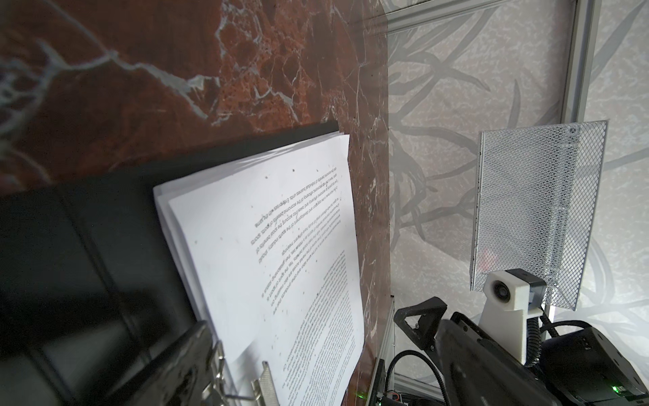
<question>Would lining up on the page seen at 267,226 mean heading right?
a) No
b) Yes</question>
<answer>a</answer>
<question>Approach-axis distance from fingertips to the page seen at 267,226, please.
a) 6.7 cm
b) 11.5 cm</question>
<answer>a</answer>
